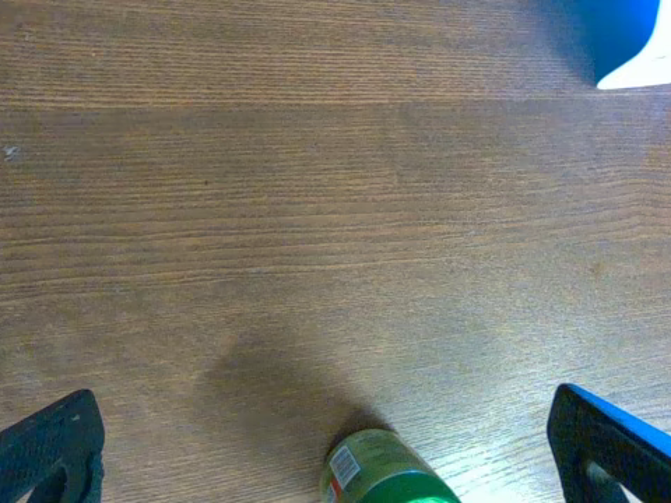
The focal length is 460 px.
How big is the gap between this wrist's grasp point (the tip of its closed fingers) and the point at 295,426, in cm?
20.7

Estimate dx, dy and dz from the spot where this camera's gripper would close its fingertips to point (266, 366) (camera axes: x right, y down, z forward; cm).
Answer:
(-4.0, 3.7, 18.5)

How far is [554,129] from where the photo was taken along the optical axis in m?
0.326

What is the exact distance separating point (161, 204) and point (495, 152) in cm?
22.2

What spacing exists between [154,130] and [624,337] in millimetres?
362

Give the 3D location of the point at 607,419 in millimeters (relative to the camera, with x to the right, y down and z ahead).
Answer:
(47, 29, 78)

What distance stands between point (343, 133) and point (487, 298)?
0.150 m

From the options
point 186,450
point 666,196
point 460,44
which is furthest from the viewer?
point 666,196

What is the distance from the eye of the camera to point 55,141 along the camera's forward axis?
0.248 meters

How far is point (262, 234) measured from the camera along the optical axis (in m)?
0.278

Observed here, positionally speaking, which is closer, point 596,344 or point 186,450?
point 186,450

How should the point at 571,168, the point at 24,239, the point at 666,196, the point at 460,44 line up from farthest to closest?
the point at 666,196
the point at 571,168
the point at 460,44
the point at 24,239

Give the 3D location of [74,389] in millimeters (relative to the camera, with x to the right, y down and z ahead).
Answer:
(-148, 79, 254)

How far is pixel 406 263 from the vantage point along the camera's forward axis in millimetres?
301

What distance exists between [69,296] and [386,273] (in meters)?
0.190

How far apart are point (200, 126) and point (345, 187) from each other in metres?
0.096

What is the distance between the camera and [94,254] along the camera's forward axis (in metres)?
0.255

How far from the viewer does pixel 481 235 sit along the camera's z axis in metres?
0.314

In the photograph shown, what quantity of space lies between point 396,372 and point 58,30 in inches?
11.28

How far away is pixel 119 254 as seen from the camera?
258 mm

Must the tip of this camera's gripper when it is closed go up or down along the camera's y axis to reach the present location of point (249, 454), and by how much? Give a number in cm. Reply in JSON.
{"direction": "down", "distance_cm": 9.2}

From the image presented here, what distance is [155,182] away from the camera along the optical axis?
0.262 m

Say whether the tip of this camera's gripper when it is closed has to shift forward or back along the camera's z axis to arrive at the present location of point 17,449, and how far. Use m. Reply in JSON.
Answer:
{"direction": "back", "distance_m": 0.026}

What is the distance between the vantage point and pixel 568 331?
0.333 metres

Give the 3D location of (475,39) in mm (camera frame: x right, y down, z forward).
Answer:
(96, -144, 310)

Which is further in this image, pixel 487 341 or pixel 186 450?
pixel 487 341

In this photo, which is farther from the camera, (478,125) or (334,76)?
(478,125)
